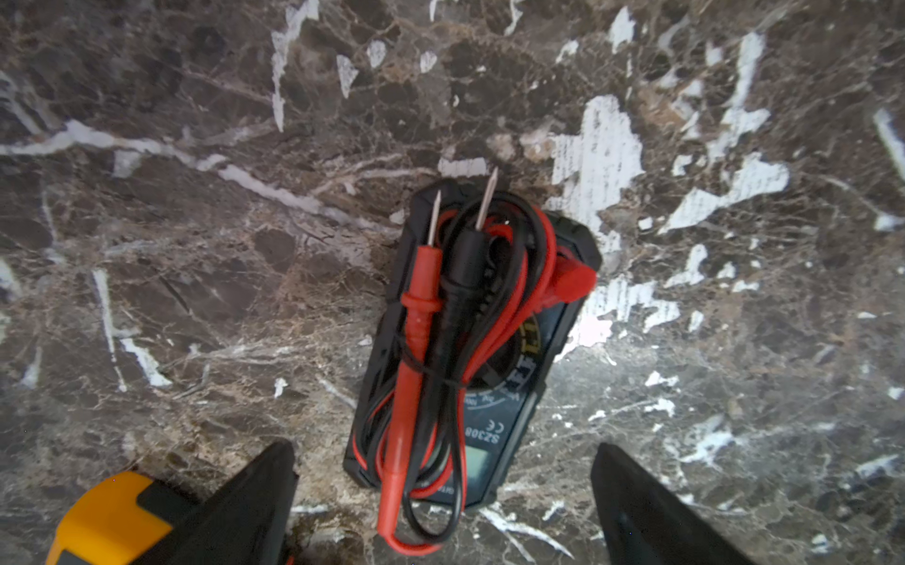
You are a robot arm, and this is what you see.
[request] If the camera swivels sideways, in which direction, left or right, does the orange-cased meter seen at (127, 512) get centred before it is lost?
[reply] left
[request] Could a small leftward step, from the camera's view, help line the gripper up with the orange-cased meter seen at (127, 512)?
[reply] yes
